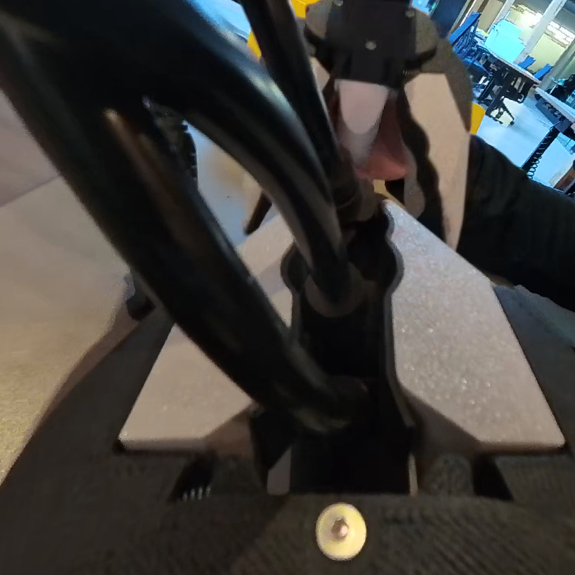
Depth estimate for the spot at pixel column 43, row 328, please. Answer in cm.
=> approx. 18.5cm
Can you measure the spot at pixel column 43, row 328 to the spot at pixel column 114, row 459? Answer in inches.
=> approx. 5.4in
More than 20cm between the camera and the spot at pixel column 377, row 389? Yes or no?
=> no
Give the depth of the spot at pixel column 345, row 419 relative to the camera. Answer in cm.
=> approx. 7.5cm
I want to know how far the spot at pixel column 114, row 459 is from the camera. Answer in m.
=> approx. 0.069m
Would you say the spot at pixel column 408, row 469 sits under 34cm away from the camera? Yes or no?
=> yes
